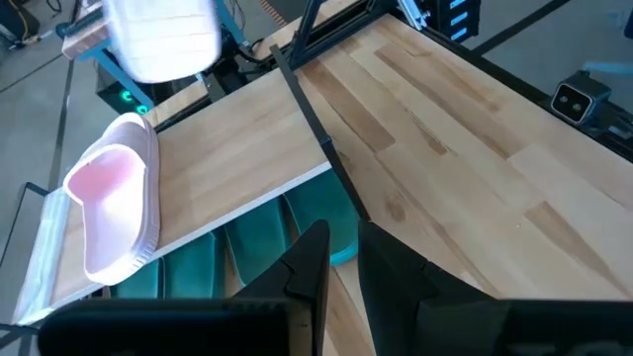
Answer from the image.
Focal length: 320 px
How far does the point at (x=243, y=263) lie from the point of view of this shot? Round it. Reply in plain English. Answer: The camera is separated from the point at (x=243, y=263) by 0.43 m.
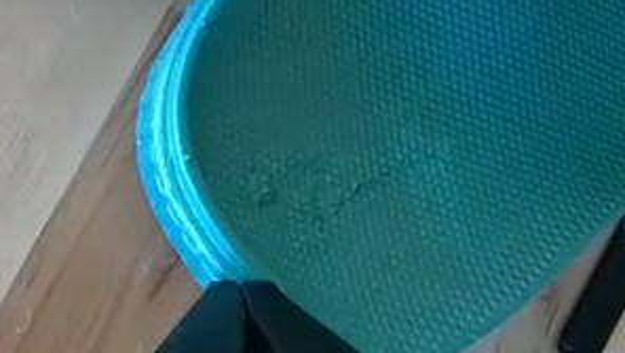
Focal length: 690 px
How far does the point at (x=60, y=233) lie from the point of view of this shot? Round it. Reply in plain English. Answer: The camera is separated from the point at (x=60, y=233) by 0.11 m.
